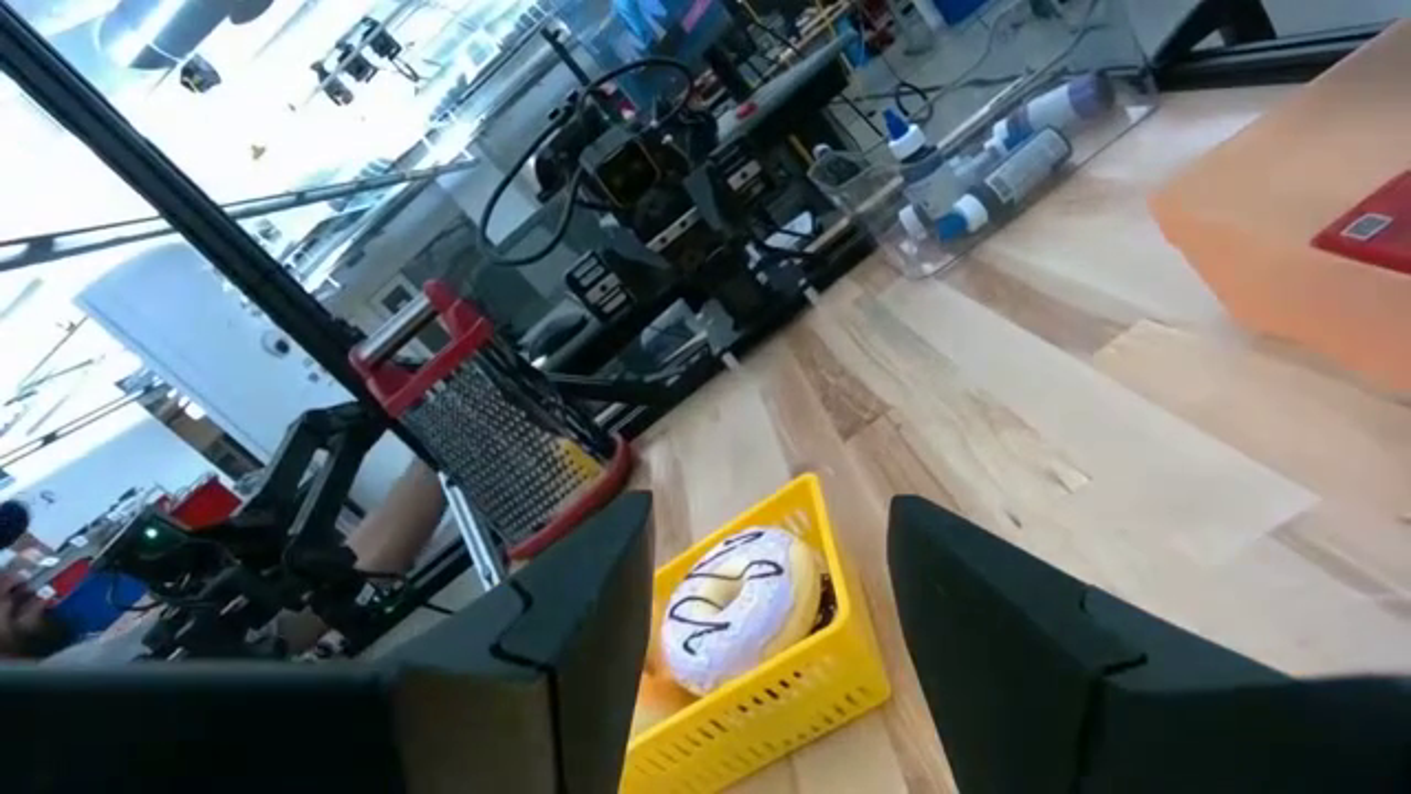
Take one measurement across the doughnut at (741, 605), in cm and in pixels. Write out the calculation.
Physical span ≈ 8.2 cm
Edges: (662, 651), (815, 556)
Span in pixels = √((815 − 662)² + (651 − 556)²) = 180 px
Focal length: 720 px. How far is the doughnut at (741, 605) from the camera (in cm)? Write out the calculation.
Depth = focal length × physical span / span in pixels = 720 × 8.2 / 180 = 32.8 cm
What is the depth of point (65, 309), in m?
3.27
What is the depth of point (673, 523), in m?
0.56
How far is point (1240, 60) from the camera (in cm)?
49.6
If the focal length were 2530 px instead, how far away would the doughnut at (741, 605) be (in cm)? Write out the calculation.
Depth = focal length × physical span / span in pixels = 2530 × 8.2 / 180 = 115.3 cm
